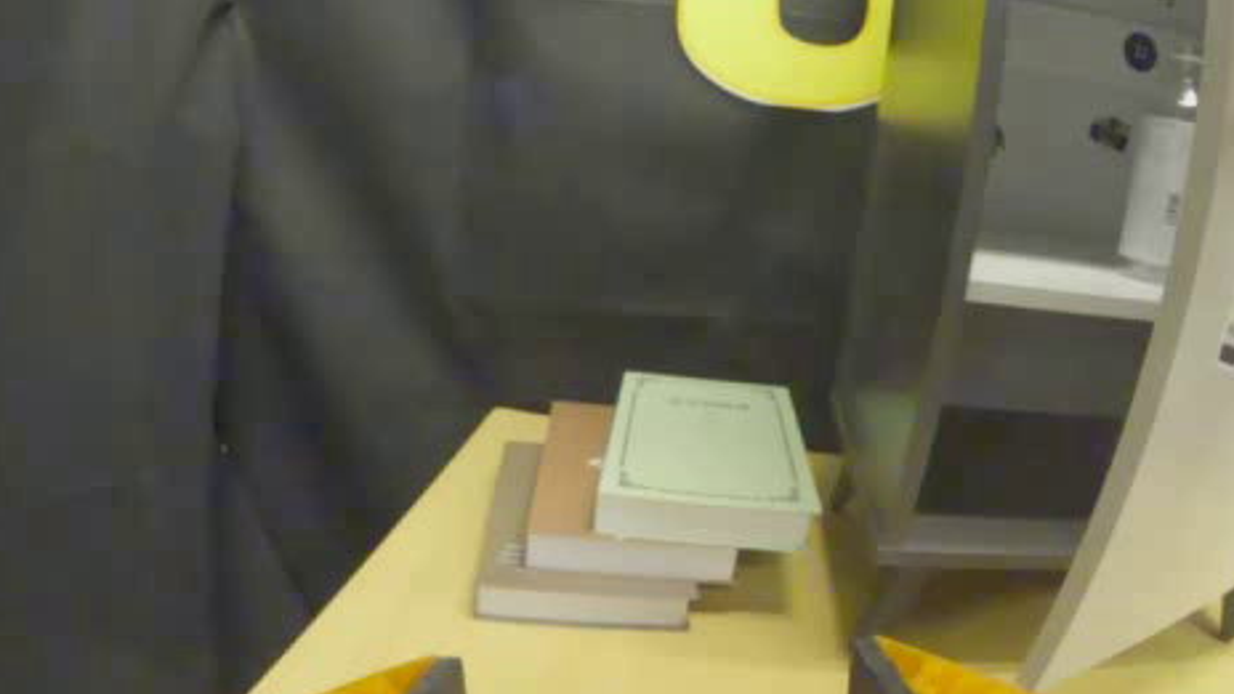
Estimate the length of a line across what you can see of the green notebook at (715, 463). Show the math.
Actual size ~ 17.2 cm
Edges: (608, 452), (812, 473)
Apparent size = sqrt((812 - 608)**2 + (473 - 452)**2) = 205 px
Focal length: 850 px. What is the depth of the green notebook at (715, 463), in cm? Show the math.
Distance from the camera = focal length * actual size / apparent size = 850 * 17.2 / 205 = 71.3 cm
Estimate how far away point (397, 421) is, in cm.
99.4
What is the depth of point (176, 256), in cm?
81.6
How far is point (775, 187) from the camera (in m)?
0.95
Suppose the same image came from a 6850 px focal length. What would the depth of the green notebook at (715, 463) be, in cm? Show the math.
Distance from the camera = focal length * actual size / apparent size = 6850 * 17.2 / 205 = 574.7 cm
